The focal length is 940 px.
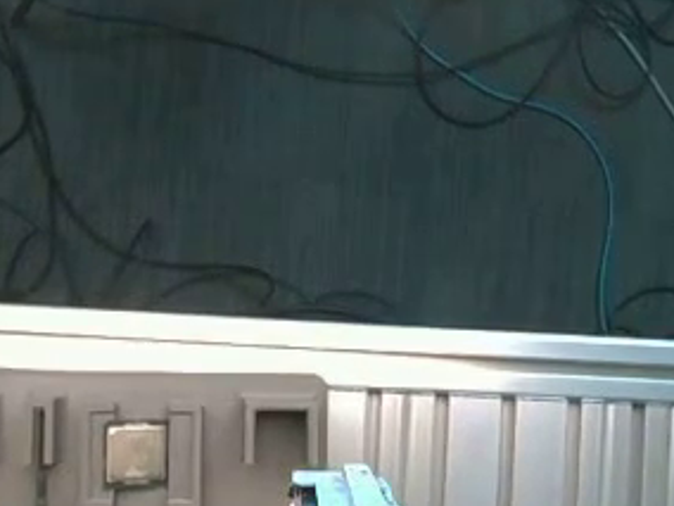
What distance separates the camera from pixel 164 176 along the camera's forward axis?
1.384 meters

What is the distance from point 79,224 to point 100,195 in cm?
5.2

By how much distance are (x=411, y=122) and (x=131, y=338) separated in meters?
0.964

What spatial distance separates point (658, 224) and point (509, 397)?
99.5 cm

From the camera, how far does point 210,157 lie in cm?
139.4

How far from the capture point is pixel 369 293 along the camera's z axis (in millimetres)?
1397

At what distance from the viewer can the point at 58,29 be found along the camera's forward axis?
138.9 cm

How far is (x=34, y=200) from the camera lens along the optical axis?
4.463 feet

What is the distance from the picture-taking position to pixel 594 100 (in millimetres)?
1467

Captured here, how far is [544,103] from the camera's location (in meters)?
1.459

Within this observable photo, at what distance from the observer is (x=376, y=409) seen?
544mm

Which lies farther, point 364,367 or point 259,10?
point 259,10

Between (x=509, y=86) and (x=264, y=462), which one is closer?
(x=264, y=462)

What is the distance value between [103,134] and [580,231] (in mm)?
729

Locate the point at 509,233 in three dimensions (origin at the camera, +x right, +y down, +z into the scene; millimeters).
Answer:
(259, -27, 1433)

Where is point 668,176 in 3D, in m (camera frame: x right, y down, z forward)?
(0.509, -0.115, 1.466)

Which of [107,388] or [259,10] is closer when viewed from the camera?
[107,388]
